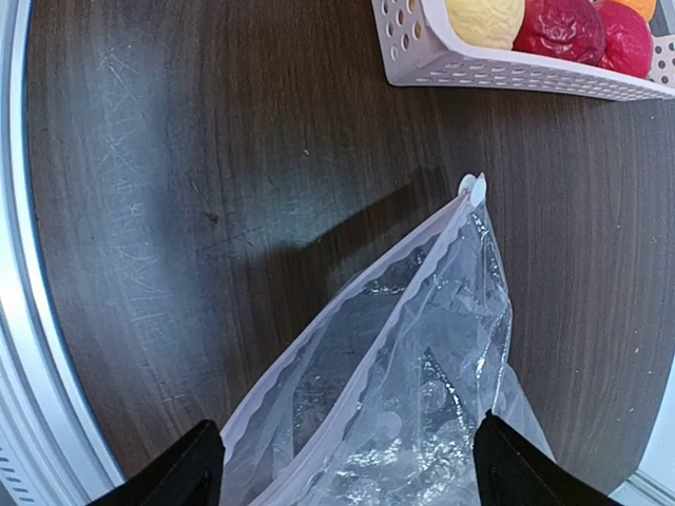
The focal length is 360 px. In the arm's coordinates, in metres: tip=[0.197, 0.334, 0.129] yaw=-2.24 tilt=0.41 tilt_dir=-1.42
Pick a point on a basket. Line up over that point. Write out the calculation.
Basket: pixel (425, 53)
Spot straight below the gripper: (289, 322)
Error right in the image ≈ 0.055 m
Error up in the image ≈ 0.137 m
Image right, in the arm's axes = (cos(yaw), sin(yaw)) = (cos(-2.24), sin(-2.24)) = (-0.620, -0.784)
Image up, in the arm's axes = (-sin(yaw), cos(yaw)) = (0.784, -0.620)
Move = error right × image right + error up × image up = 0.055 × (-0.620, -0.784) + 0.137 × (0.784, -0.620) = (0.073, -0.128) m
Target = tip + move = (0.197, 0.334) + (0.073, -0.128) = (0.270, 0.206) m
Length of the move = √(0.073² + (-0.128)²) = 0.147 m
Already lined up (within 0.02 m)? 0.147 ≥ 0.02, so no
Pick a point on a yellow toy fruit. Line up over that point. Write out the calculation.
Yellow toy fruit: pixel (486, 23)
Spot straight below the gripper: (289, 322)
Error right in the image ≈ 0.089 m
Error up in the image ≈ 0.158 m
Image right, in the arm's axes = (cos(yaw), sin(yaw)) = (cos(-2.24), sin(-2.24)) = (-0.620, -0.784)
Image up, in the arm's axes = (-sin(yaw), cos(yaw)) = (0.784, -0.620)
Move = error right × image right + error up × image up = 0.089 × (-0.620, -0.784) + 0.158 × (0.784, -0.620) = (0.069, -0.168) m
Target = tip + move = (0.197, 0.334) + (0.069, -0.168) = (0.266, 0.166) m
Length of the move = √(0.069² + (-0.168)²) = 0.182 m
Already lined up (within 0.02 m)? 0.182 ≥ 0.02, so no
